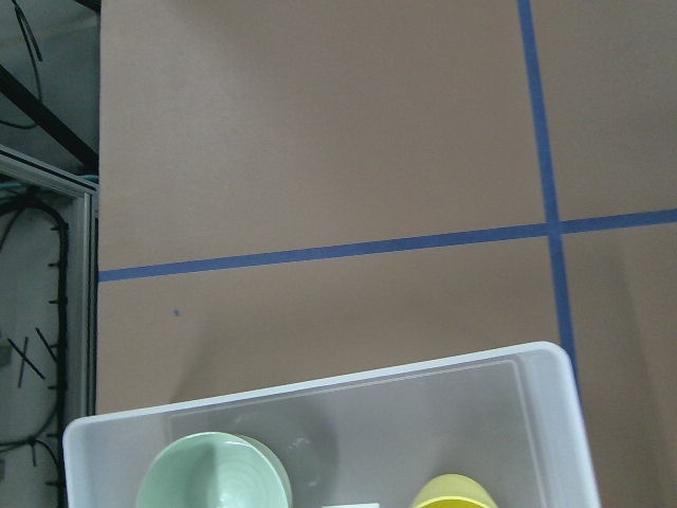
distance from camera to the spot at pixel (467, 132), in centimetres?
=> 40.3
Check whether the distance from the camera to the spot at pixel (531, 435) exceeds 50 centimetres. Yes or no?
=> no
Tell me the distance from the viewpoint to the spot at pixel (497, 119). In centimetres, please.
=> 39.9
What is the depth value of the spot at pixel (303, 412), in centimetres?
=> 39.7
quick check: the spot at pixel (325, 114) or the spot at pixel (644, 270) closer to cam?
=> spot at pixel (644, 270)
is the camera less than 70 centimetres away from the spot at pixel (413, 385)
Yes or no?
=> yes
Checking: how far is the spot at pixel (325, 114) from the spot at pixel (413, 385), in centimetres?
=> 24.0
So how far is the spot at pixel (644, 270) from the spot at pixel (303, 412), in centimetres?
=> 28.1
